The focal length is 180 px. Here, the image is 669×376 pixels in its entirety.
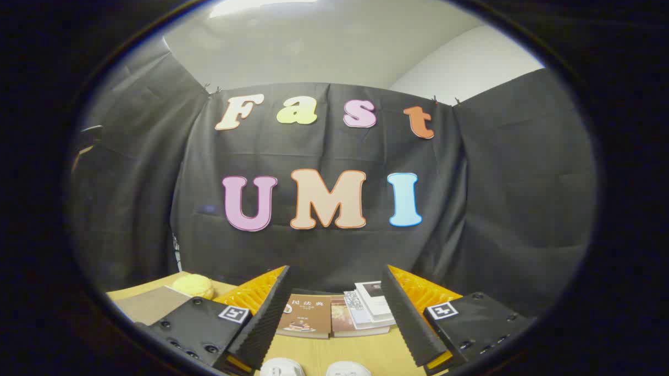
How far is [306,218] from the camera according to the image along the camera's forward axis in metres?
0.822

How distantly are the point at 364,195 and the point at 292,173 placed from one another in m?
0.371

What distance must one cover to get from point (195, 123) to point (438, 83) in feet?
6.687

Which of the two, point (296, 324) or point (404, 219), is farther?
point (404, 219)

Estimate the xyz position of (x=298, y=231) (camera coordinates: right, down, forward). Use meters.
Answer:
(-0.172, 0.235, 0.813)

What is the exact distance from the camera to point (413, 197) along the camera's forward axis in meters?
0.848

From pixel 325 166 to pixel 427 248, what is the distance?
69.7 cm

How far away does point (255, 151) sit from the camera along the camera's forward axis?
34.75 inches

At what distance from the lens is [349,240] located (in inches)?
31.72

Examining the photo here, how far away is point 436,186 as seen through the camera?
33.59 inches

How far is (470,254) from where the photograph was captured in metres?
0.673

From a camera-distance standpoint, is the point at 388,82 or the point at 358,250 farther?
the point at 388,82

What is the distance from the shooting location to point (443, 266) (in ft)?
2.341

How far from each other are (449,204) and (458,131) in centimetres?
59.3

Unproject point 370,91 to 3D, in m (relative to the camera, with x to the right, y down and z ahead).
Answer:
(0.233, -0.741, 1.020)

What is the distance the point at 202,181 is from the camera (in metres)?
0.807

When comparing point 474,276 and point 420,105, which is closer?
point 474,276
